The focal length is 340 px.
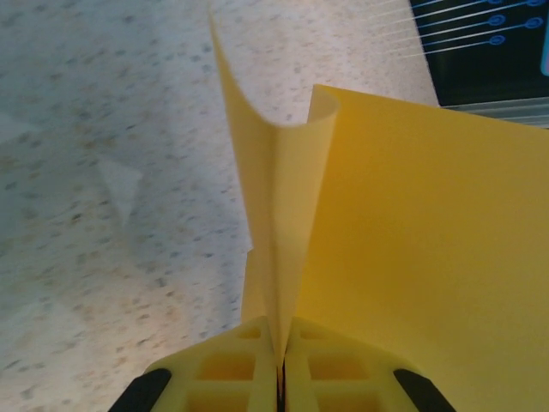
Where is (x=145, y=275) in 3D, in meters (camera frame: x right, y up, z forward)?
(-0.053, -0.027, 0.135)

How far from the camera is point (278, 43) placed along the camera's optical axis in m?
0.196

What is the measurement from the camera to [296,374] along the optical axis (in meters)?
0.061

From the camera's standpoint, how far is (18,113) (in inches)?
3.81

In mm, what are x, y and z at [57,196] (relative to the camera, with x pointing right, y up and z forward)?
(-70, 4, 107)

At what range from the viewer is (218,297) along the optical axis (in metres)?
0.171

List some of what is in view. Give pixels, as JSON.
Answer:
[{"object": "thin yellow paper sheet", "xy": [412, 215]}]

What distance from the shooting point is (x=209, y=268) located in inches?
6.48

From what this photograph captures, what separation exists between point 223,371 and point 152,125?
9.9cm

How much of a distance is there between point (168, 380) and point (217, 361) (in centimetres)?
1.3

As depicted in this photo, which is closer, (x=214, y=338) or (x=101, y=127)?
(x=214, y=338)

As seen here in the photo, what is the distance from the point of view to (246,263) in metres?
0.182

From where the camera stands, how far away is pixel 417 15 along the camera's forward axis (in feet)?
1.475

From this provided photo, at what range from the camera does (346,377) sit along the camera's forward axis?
2.75 inches

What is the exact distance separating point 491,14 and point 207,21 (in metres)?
0.444

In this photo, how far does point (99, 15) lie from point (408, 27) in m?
0.404

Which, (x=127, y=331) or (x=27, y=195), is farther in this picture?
(x=127, y=331)
